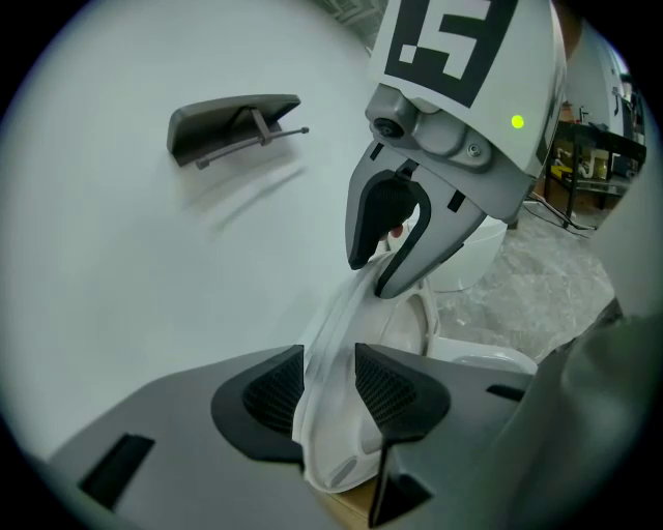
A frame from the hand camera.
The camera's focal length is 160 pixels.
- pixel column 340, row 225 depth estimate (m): 0.55
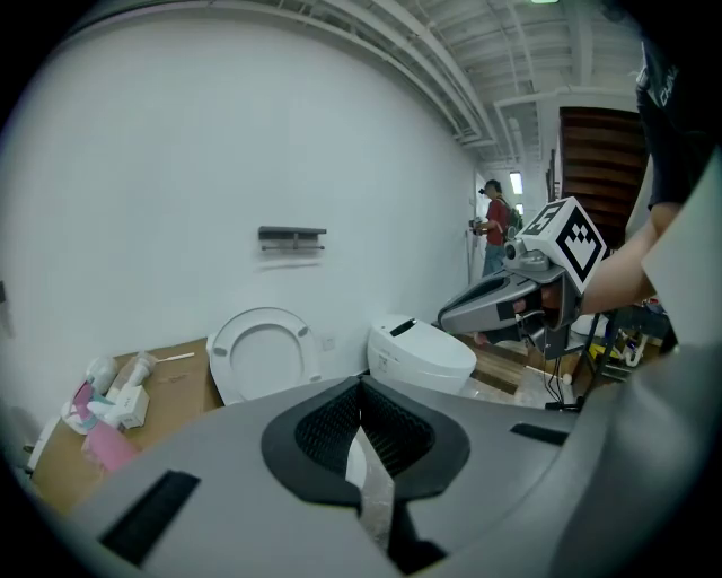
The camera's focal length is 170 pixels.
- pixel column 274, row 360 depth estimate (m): 0.56
